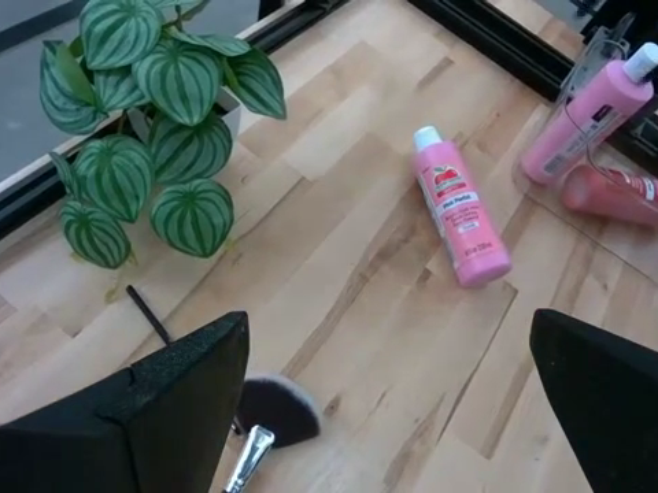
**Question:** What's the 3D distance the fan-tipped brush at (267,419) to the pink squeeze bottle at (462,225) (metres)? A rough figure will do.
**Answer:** 0.23 metres.

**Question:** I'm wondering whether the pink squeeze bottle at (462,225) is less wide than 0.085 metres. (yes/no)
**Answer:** Yes.

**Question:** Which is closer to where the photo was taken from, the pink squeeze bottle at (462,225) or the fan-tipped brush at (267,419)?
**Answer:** The fan-tipped brush.

